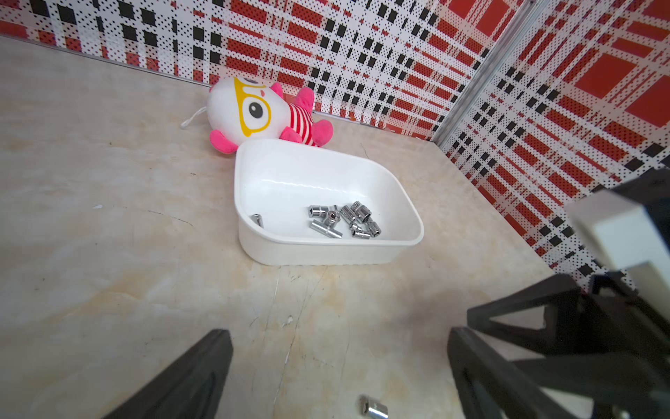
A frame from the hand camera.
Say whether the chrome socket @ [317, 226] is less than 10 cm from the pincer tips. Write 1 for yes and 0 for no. 0
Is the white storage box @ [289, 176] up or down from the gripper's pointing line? Down.
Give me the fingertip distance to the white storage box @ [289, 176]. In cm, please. About 29.3 cm.
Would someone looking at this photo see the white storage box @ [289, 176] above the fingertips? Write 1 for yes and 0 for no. 1.
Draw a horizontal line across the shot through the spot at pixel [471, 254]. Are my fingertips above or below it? Below.
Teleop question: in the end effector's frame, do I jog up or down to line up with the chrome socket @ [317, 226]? Down.
